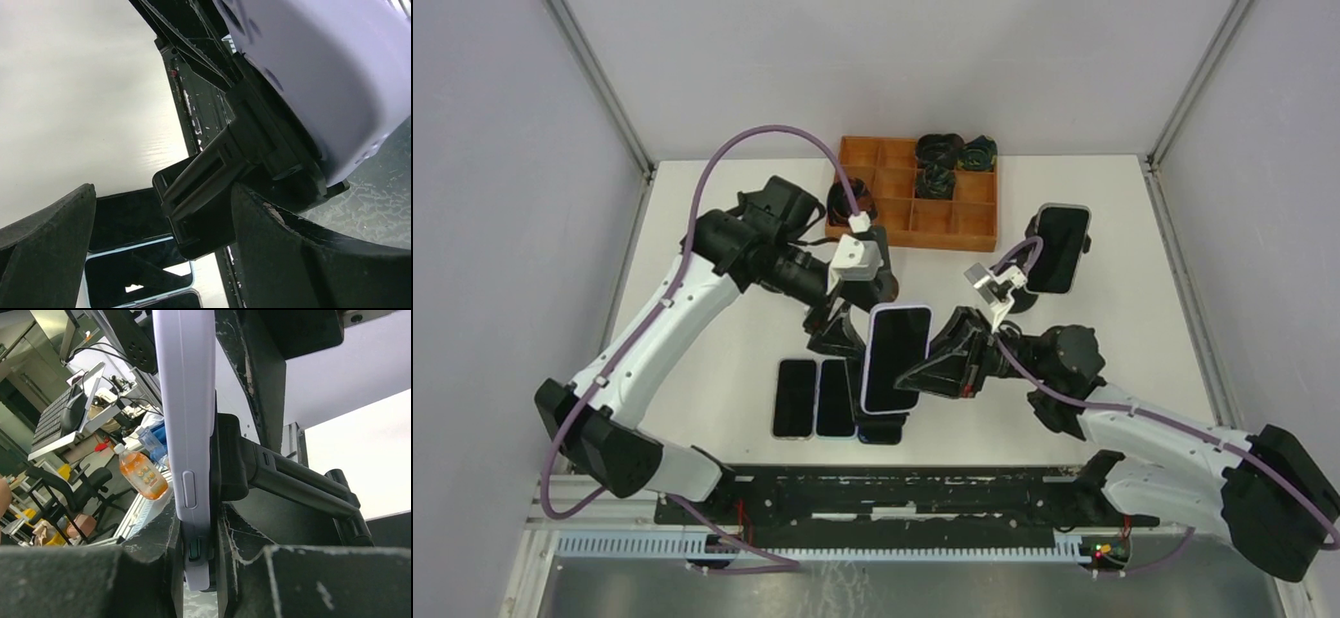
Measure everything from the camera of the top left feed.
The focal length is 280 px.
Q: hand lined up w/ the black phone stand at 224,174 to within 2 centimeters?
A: no
